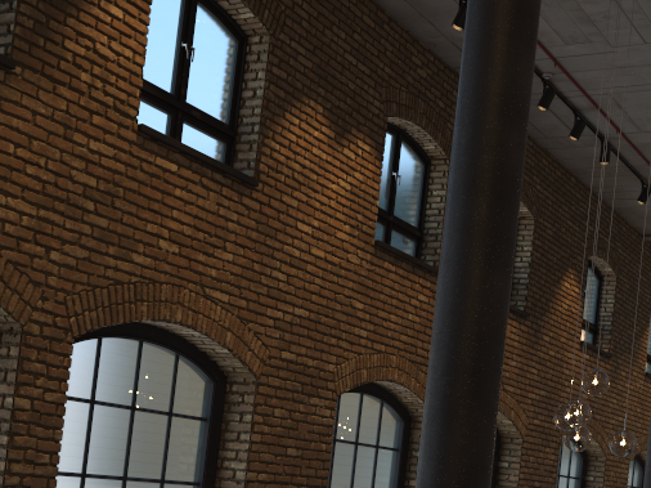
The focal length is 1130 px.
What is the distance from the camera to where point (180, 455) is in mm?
9497

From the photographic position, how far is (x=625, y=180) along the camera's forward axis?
17.0 m

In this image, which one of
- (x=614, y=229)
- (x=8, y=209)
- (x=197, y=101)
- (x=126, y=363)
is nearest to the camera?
(x=8, y=209)

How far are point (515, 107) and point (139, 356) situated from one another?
4247 millimetres

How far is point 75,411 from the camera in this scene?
8396 mm

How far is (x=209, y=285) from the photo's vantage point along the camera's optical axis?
364 inches

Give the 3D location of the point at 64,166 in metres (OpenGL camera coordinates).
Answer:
(-1.78, 0.52, -7.84)

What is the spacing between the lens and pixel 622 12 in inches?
435

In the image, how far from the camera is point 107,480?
8682mm

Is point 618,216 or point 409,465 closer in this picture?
point 409,465

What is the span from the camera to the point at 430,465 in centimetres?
562

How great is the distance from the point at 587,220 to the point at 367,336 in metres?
7.01

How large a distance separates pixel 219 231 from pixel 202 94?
46.5 inches

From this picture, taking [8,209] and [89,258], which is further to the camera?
[89,258]

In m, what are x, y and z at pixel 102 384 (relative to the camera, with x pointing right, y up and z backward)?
(-1.73, -1.08, -8.66)

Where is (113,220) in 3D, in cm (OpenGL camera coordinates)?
(-154, 17, -829)

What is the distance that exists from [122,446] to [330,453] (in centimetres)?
271

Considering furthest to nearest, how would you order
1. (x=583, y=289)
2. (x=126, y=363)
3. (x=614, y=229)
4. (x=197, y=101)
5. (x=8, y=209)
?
(x=614, y=229) > (x=583, y=289) > (x=197, y=101) > (x=126, y=363) > (x=8, y=209)

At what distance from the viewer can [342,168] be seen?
439 inches

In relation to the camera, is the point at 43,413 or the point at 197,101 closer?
the point at 43,413

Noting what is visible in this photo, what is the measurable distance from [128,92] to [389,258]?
4301mm

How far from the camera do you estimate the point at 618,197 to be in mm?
17922

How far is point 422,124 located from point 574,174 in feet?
16.4
